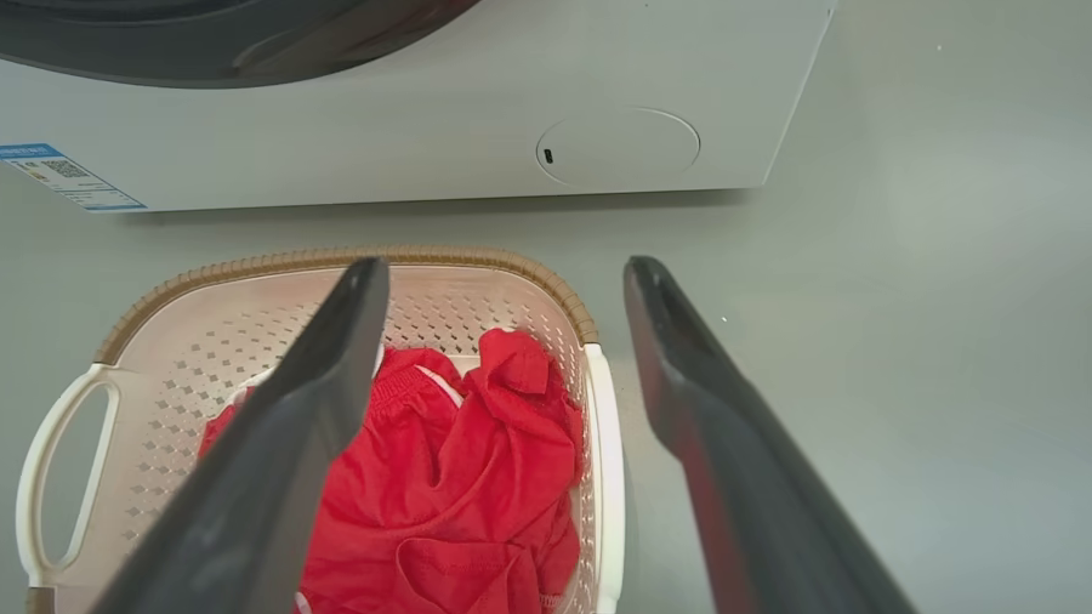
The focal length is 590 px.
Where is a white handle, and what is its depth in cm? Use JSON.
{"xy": [44, 569], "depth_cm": 29.2}
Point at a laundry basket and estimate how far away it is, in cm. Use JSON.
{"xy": [205, 333], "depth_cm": 38.5}
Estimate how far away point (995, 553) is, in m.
0.34
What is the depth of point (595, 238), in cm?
48.6
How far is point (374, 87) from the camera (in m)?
0.37
